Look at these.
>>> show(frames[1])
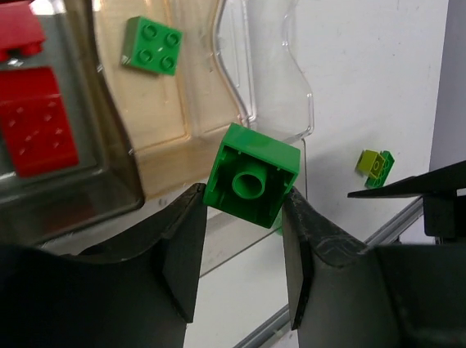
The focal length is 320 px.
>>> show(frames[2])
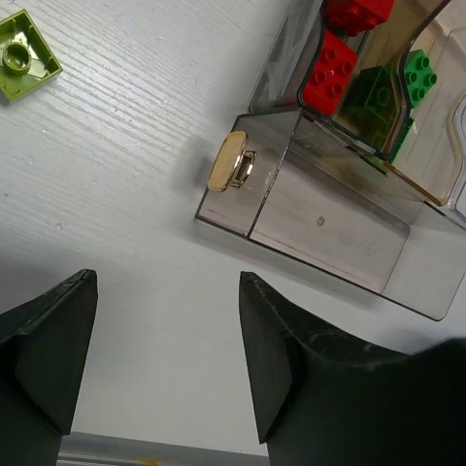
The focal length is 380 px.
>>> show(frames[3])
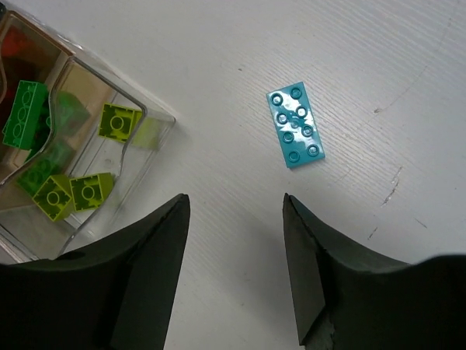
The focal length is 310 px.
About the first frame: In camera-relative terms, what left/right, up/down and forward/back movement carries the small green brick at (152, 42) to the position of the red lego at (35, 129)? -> left: 2.1 in, down: 2.3 in and back: 1.3 in
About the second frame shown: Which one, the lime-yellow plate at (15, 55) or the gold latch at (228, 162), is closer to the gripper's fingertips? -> the gold latch
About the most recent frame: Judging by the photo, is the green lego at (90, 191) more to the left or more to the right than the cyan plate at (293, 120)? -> left
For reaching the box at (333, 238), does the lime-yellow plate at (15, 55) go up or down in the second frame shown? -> down
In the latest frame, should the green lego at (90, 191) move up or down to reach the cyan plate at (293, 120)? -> up
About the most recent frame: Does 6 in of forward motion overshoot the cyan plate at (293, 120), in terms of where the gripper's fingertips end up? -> yes
